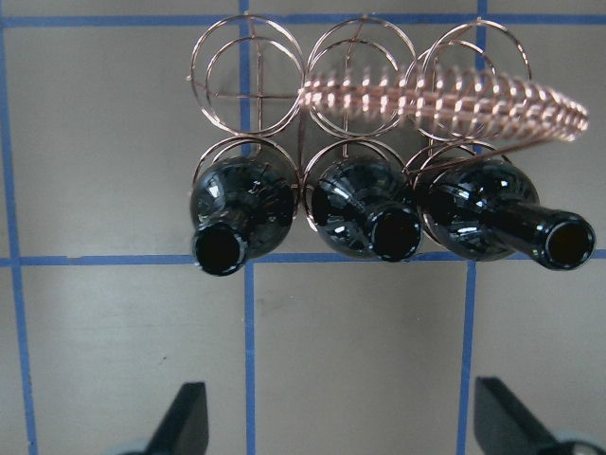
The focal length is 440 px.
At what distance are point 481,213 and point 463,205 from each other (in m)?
0.017

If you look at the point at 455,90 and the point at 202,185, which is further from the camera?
the point at 202,185

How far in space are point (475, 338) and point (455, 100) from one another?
39.3cm

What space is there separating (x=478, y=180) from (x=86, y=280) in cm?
39.6

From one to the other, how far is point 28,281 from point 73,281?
1.85 inches

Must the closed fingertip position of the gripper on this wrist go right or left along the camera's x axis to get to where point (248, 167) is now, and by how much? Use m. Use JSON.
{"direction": "left", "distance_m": 0.049}

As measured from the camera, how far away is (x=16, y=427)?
48.7 centimetres

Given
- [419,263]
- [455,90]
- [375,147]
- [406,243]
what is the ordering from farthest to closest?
[419,263], [375,147], [406,243], [455,90]

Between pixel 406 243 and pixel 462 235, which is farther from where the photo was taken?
pixel 462 235

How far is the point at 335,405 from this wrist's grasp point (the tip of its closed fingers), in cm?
35.9

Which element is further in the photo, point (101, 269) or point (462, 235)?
point (101, 269)

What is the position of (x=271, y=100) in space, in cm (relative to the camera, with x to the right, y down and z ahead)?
(-3.4, -12.8, 44.1)

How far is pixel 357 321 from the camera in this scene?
47.7 centimetres

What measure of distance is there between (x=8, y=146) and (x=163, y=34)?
0.194 meters

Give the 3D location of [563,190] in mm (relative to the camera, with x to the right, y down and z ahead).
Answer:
(271, -39, 460)

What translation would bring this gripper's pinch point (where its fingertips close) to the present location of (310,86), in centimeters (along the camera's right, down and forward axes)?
(-1.0, -11.2, 1.1)

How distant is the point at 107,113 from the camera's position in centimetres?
44.1

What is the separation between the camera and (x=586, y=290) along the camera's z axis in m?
0.477

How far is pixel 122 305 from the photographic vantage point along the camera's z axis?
1.540 feet

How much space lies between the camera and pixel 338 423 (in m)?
0.493

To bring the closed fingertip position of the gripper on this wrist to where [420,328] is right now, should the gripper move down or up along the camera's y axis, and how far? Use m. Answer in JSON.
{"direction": "down", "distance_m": 0.052}

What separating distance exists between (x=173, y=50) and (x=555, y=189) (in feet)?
1.358

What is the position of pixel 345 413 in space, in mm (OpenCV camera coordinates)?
(45, 208, 491)

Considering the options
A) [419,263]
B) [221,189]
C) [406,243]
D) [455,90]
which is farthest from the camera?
[419,263]

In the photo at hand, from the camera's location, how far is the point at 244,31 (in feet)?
1.418

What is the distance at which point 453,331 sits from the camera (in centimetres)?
48.0

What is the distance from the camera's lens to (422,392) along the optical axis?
19.28 inches
